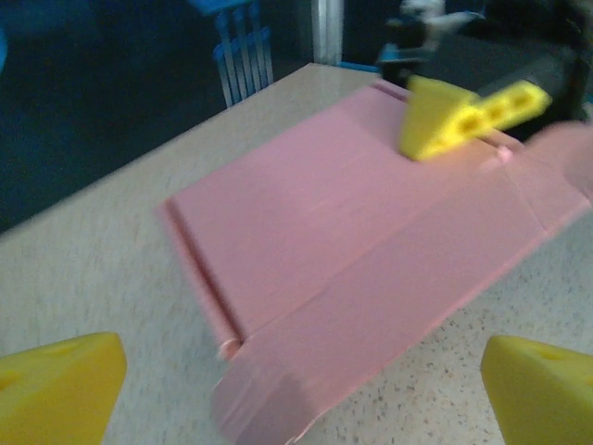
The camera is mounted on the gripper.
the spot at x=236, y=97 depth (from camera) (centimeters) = 59
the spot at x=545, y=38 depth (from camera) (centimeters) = 17
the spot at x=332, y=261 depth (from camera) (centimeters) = 15
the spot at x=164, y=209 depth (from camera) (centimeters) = 19
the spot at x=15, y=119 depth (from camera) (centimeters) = 35
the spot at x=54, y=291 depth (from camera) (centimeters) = 31
